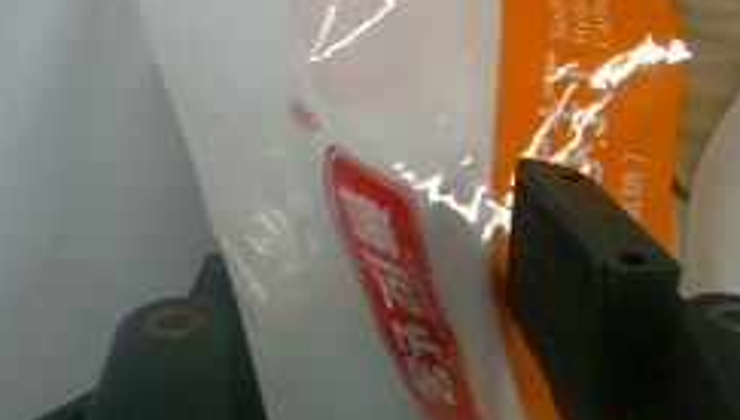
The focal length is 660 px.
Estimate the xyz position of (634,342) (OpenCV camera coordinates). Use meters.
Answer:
(0.028, 0.014, 0.070)

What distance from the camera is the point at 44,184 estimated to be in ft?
0.317

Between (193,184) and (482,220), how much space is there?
0.046 metres

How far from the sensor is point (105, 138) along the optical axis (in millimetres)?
102

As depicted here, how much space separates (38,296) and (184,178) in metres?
0.028

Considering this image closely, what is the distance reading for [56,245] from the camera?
9.5 centimetres

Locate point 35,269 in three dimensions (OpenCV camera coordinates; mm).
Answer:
(-47, 8, 93)

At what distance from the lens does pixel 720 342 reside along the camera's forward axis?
6.5 cm

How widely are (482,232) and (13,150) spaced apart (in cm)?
6.8

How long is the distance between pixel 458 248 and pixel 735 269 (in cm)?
4.9

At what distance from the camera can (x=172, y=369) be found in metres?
0.062

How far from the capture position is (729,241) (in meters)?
0.105

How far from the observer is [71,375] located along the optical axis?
9.2 cm

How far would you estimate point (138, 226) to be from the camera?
101mm

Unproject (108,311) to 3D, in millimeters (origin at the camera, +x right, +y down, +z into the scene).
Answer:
(-38, 15, 96)

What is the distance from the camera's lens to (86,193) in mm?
99

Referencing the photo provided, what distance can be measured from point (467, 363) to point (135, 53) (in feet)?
0.233

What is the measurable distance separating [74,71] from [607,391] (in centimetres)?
8.8
